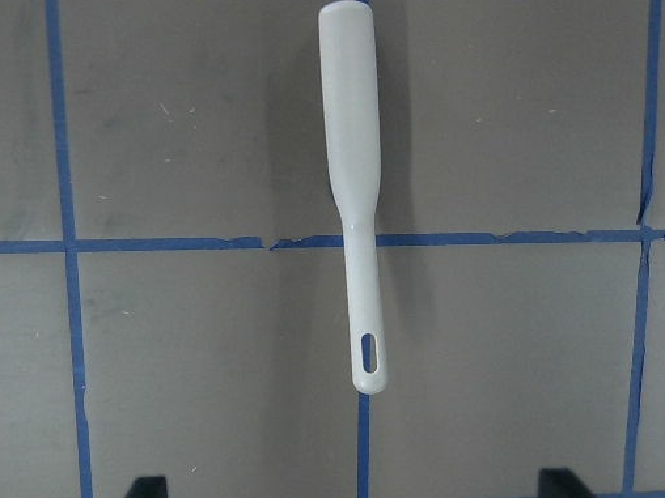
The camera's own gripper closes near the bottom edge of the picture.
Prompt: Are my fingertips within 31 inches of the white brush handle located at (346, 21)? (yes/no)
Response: Yes.

